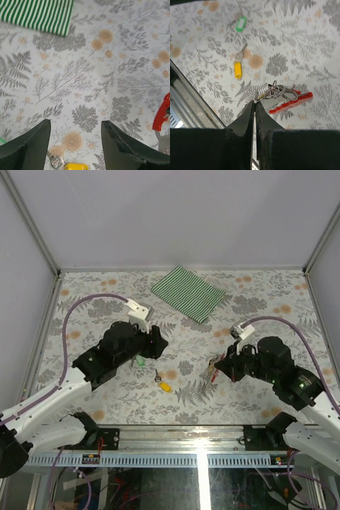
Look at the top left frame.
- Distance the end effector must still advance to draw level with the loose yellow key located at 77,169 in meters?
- approx. 0.026 m
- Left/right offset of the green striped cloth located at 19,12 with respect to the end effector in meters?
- left: 0.135 m
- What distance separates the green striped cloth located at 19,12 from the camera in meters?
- approx. 0.382 m
